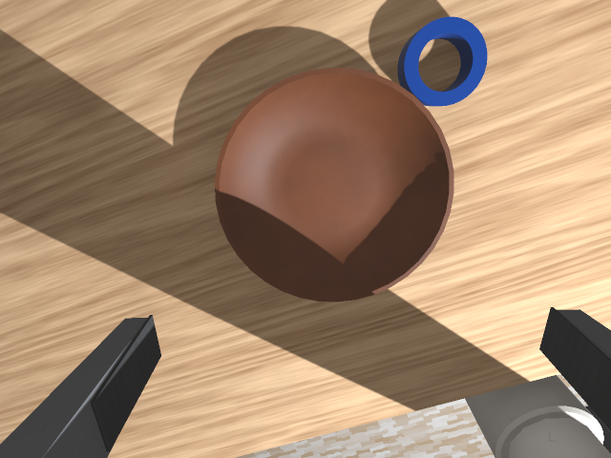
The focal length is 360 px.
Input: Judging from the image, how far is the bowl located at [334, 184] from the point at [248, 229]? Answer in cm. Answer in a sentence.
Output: The actual distance between the bowl located at [334, 184] and the point at [248, 229] is close to 6.8 centimeters.
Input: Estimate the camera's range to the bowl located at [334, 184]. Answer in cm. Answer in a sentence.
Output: In camera coordinates, the bowl located at [334, 184] has a depth of 25.5 centimeters.
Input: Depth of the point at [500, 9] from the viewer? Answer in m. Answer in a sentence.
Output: The camera is separated from the point at [500, 9] by 0.221 meters.
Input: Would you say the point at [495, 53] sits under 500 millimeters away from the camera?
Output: yep
